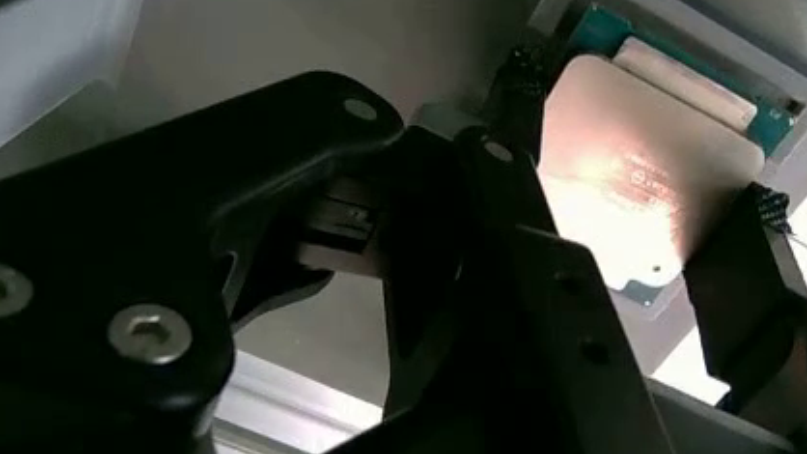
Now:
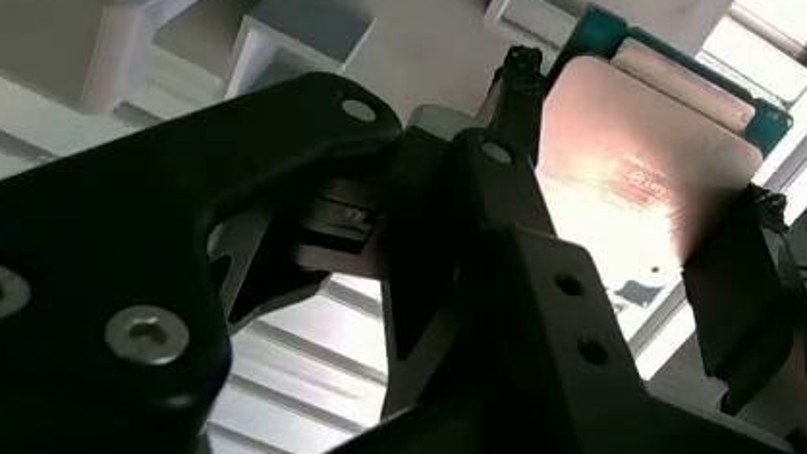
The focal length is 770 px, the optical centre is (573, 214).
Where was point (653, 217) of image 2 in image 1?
moved
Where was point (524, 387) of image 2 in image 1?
on the gripper
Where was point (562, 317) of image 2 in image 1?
on the gripper
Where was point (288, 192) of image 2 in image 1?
on the gripper
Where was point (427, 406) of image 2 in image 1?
on the gripper
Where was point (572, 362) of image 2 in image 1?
on the gripper
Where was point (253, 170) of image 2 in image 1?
on the gripper
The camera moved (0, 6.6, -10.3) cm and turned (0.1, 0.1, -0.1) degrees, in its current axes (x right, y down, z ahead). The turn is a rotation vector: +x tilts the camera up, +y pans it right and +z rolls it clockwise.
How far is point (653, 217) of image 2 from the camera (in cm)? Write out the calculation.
Same point in image 1: it moved, so can't triangulate
Depth: about 15.4 cm
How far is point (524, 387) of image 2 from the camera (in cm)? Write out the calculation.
Same point in image 1: it moves with the camera, so can't triangulate
Depth: about 7.5 cm
